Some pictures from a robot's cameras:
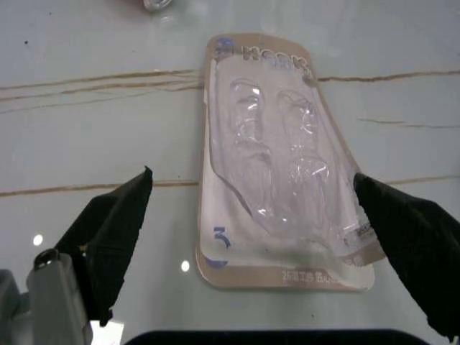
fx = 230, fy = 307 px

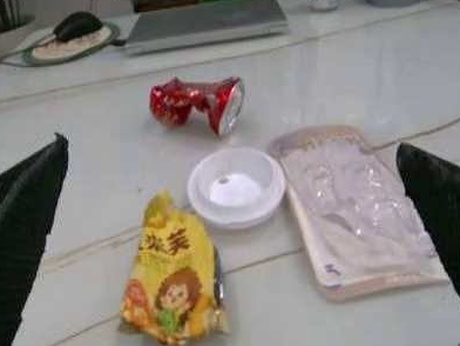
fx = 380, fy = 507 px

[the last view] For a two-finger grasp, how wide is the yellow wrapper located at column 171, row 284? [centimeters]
6.5
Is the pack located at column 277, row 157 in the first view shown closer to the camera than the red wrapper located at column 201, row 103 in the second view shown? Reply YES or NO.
YES.
